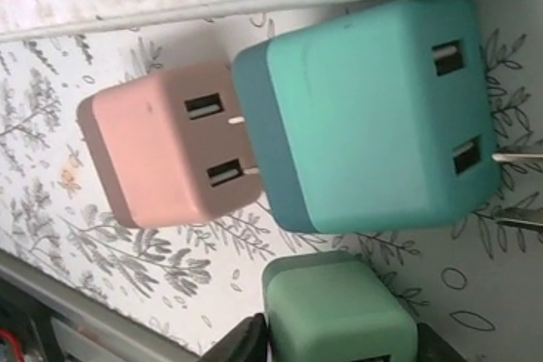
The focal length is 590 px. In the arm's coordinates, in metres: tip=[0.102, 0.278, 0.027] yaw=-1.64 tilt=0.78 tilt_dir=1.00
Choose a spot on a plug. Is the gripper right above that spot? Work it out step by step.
Plug: pixel (344, 340)
Where the gripper would land: (335, 335)
Offset right in the image ≈ 0.017 m
Offset up in the image ≈ 0.017 m
Image right, in the arm's axes = (cos(yaw), sin(yaw)) = (cos(-1.64), sin(-1.64)) = (-0.069, -0.998)
Image up, in the arm's axes = (-sin(yaw), cos(yaw)) = (0.998, -0.069)
Move = offset right * image right + offset up * image up = 0.017 * (-0.069, -0.998) + 0.017 * (0.998, -0.069) = (0.016, -0.018) m
Target = tip + move = (0.102, 0.278) + (0.016, -0.018) = (0.118, 0.260) m
Distance to move = sqrt(0.016^2 + (-0.018)^2) = 0.024 m
Lined up (within 0.02 m)? 0.024 >= 0.02, so no
